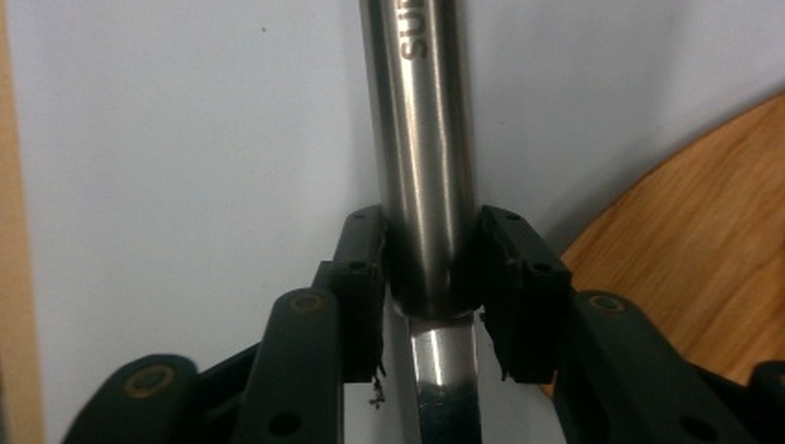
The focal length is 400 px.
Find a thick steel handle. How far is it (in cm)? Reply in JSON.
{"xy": [413, 32], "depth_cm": 8.5}
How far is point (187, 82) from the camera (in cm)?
13.4
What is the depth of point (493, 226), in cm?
9.3
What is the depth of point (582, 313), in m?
0.07
